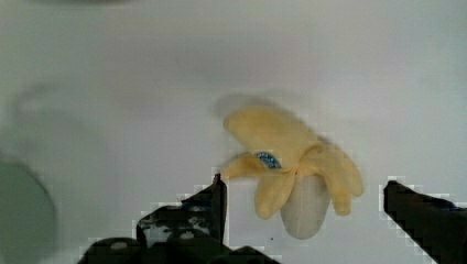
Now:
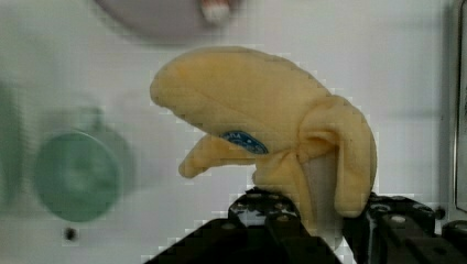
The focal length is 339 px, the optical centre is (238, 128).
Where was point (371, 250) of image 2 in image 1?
on the gripper
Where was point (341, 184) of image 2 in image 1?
moved
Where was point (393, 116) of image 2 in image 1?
out of view
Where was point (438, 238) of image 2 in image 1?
on the gripper
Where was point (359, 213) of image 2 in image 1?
on the gripper
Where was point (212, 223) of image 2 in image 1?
on the gripper
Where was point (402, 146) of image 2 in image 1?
out of view
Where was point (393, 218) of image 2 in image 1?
on the gripper
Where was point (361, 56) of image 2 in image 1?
out of view
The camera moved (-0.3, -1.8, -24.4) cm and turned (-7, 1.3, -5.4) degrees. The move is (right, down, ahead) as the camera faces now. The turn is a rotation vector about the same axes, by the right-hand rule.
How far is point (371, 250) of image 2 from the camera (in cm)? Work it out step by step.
In image 1: it moves with the camera, so can't triangulate
Depth ≈ 12.4 cm
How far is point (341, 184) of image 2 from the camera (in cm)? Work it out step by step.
In image 1: it moved, so can't triangulate
Depth ≈ 13.3 cm
